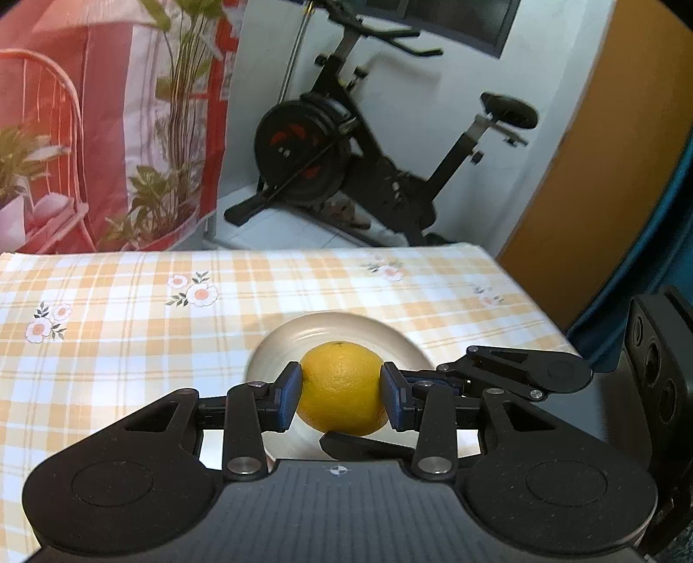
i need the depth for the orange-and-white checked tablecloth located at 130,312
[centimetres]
30.8 centimetres
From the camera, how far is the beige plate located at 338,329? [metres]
0.349 metres
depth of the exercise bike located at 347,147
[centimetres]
117.6 centimetres
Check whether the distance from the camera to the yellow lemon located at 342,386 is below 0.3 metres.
yes
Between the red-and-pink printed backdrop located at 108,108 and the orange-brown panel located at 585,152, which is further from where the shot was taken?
the orange-brown panel
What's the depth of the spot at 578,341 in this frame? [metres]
0.786 metres
